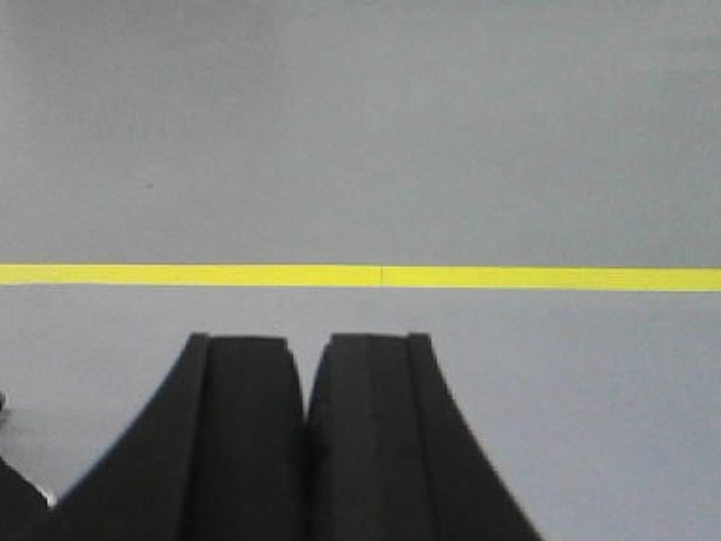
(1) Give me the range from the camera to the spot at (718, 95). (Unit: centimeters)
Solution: 200.1 cm
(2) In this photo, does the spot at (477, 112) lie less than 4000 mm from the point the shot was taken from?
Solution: yes
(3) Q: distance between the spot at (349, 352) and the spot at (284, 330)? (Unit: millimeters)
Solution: 1336 mm
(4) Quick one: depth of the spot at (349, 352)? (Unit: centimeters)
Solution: 11.7 cm
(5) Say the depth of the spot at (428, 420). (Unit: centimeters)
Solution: 10.2 cm
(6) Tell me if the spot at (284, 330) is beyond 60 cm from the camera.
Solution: yes
